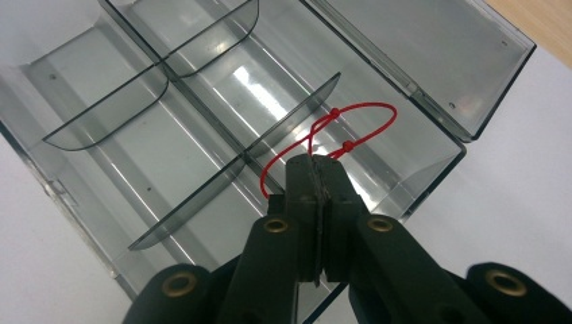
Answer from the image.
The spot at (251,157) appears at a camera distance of 5.4 inches.
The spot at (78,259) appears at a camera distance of 5.2 inches.
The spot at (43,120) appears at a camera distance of 5.8 inches.
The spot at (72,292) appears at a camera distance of 5.0 inches.
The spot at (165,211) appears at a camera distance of 5.5 inches.
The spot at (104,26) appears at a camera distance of 6.4 inches.
